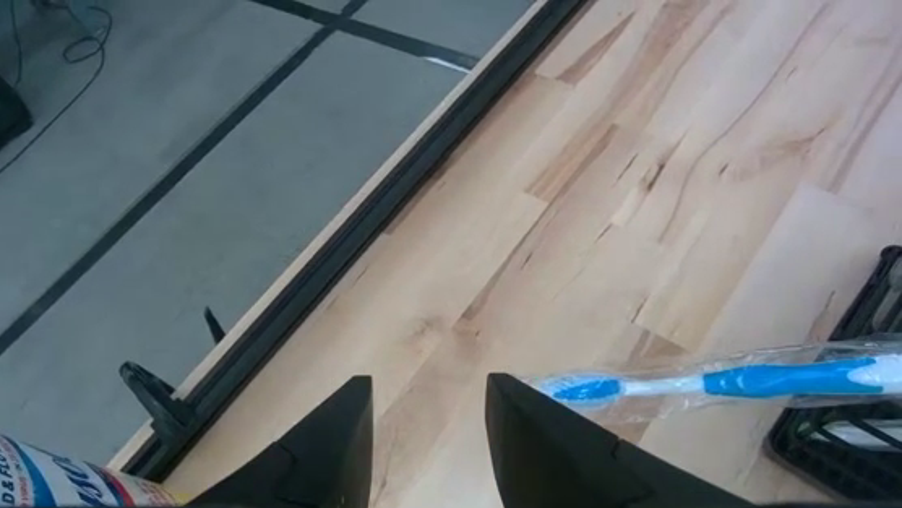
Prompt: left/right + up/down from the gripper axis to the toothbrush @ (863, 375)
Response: Right: 16.0 cm and down: 3.4 cm.

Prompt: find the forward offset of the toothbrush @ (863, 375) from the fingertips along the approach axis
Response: 6.9 cm.

